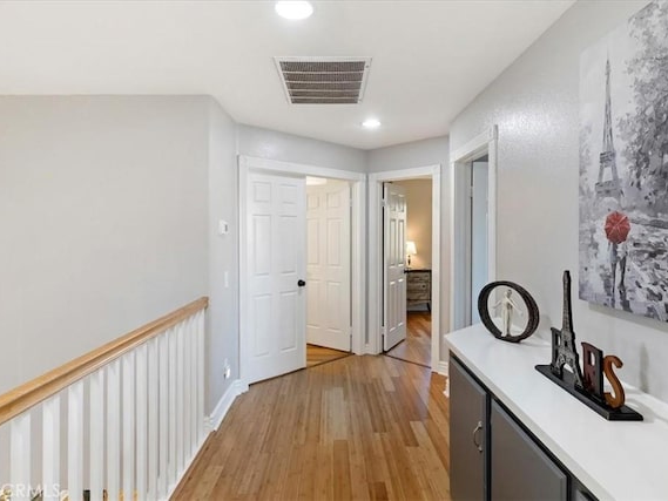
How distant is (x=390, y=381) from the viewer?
12.8ft

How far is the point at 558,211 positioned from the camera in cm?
185

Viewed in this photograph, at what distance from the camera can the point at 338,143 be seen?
4.43m

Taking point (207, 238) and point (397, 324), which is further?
point (397, 324)

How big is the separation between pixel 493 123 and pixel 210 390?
2.68 meters

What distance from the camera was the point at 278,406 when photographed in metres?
3.35

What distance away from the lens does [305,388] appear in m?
3.74

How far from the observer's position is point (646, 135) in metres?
1.23

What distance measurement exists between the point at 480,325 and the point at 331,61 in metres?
1.77

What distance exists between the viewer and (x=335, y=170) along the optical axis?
14.6 ft

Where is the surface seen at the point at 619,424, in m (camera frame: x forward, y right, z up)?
(1.11, 0.78, -0.47)

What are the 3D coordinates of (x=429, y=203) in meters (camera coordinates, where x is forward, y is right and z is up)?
(7.69, 1.80, 0.89)

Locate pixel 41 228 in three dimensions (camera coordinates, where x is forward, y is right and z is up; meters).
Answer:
(2.92, -2.09, 0.16)

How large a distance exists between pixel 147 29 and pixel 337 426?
108 inches

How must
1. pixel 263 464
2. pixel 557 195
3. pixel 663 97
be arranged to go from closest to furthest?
1. pixel 663 97
2. pixel 557 195
3. pixel 263 464

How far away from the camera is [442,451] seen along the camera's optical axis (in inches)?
103

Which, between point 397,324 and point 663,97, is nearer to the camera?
point 663,97

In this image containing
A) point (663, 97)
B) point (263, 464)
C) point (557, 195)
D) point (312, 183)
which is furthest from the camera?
point (312, 183)

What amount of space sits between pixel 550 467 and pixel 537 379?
0.43 metres

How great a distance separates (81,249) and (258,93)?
5.53ft

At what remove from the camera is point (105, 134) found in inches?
115

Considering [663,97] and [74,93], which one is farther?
[74,93]

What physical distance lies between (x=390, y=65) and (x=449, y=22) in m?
0.53
